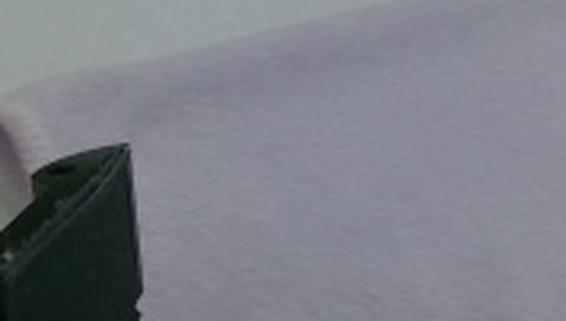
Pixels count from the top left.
[request] Pick the farther one: the spot at pixel 294,150 or the spot at pixel 77,170.
(A) the spot at pixel 294,150 (B) the spot at pixel 77,170
[reply] A
[request] how far away is the spot at pixel 316,239 from the camera in this shot
(A) 13.4 in (B) 6.8 in
[reply] B
[request] Estimate the distance between the camera and the spot at pixel 240,195.
(A) 3.7 in (B) 6.9 in
[reply] B
[request] What is the distance between the camera and the spot at pixel 421,313?
(A) 14.4 in (B) 6.5 in (C) 9.7 in (D) 4.3 in
[reply] B
[request] Which of the spot at pixel 211,100 and the spot at pixel 1,220 is at the greater distance from the camera?
(A) the spot at pixel 1,220 (B) the spot at pixel 211,100
[reply] B
